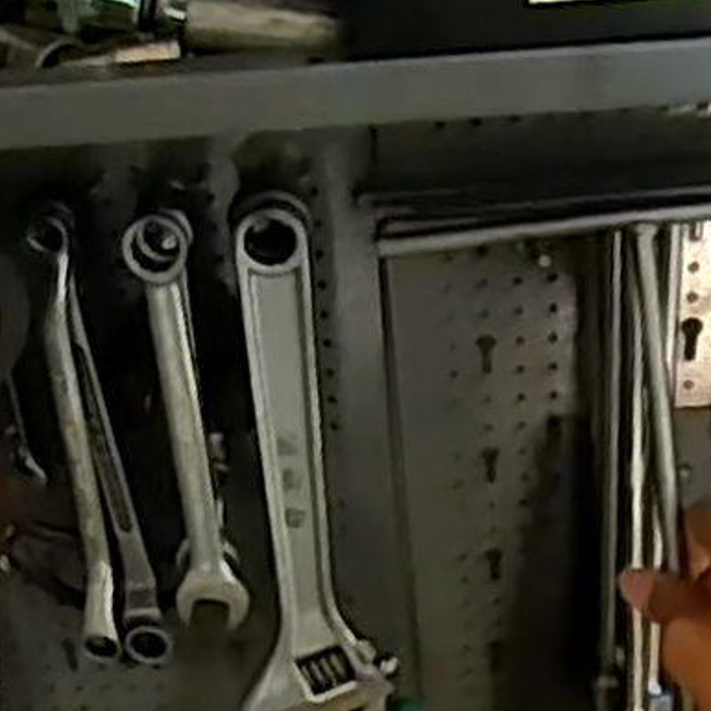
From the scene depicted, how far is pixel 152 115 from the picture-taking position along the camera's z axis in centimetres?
37.2

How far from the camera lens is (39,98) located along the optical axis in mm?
373

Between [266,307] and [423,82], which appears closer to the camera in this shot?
[423,82]

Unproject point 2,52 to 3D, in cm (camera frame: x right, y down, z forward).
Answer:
(-10.9, -9.4, 41.3)

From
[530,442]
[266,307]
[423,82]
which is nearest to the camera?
[423,82]

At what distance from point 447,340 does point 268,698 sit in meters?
0.19

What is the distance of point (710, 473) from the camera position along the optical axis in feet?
2.12

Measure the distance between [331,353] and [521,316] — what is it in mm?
86

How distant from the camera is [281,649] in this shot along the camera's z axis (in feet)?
2.07

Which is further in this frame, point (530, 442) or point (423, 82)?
point (530, 442)

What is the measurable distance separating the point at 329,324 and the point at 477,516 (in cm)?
12.8

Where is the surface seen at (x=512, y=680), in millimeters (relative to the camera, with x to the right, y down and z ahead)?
(80, 168, 715)

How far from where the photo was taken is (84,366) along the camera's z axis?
1.886 ft

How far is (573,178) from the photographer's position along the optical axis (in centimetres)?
57.6

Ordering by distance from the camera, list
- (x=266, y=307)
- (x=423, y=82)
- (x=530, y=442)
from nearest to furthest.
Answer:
(x=423, y=82)
(x=266, y=307)
(x=530, y=442)

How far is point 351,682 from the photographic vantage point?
63.8 centimetres

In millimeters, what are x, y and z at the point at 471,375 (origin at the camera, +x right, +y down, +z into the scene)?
(52, 9, 624)

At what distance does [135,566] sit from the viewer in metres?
0.62

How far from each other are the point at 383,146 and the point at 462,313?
87 millimetres

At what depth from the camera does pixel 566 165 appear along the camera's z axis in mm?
574

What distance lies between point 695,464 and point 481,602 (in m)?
0.13

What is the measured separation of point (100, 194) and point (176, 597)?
187mm
